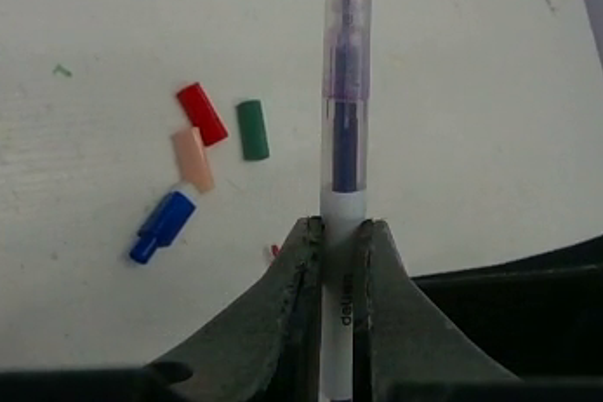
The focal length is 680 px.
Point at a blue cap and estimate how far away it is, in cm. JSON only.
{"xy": [164, 227], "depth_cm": 29.3}
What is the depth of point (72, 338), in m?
0.265
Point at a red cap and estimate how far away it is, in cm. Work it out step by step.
Location: (202, 115)
Opposite edges: (184, 86), (219, 142)
Size in the image = √((219 - 184)² + (142 - 86)²) = 66 px
True size ≈ 3.2 cm
Distance = focal length · true size / size in the image = 680 · 3.2 / 66 = 33.0 cm
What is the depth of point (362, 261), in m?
0.117
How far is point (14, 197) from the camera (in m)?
0.261
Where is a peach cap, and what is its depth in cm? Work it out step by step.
Location: (192, 159)
Opposite edges: (184, 125), (199, 193)
Size in the image = √((199 - 184)² + (193 - 125)²) = 70 px
True size ≈ 3.3 cm
Distance = focal length · true size / size in the image = 680 · 3.3 / 70 = 32.1 cm
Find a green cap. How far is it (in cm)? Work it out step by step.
Location: (254, 129)
Opposite edges: (247, 99), (256, 161)
Size in the image = √((256 - 247)² + (161 - 99)²) = 63 px
True size ≈ 3.2 cm
Distance = focal length · true size / size in the image = 680 · 3.2 / 63 = 34.5 cm
